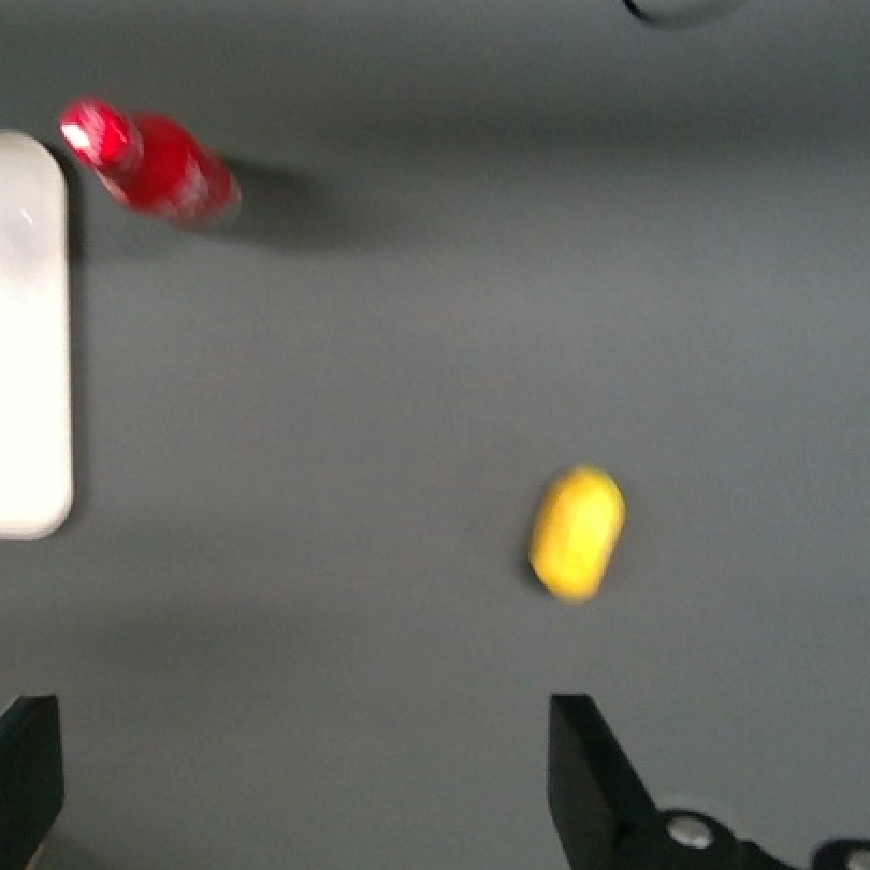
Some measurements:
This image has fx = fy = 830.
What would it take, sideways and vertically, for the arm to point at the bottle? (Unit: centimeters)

Left 8.2 cm; up 14.4 cm

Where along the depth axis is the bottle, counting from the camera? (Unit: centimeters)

38.4 cm

